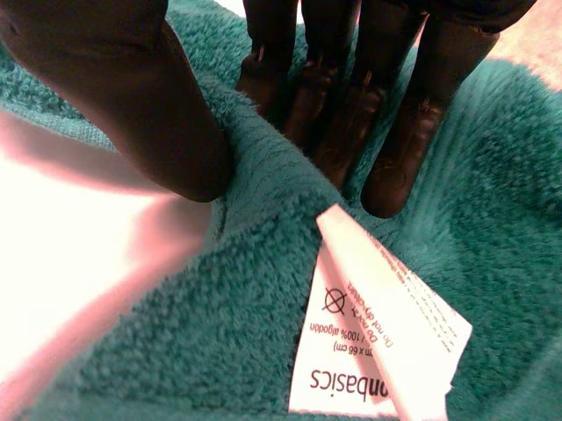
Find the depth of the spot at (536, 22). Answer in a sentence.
Looking through the camera, the spot at (536, 22) is about 0.456 meters away.
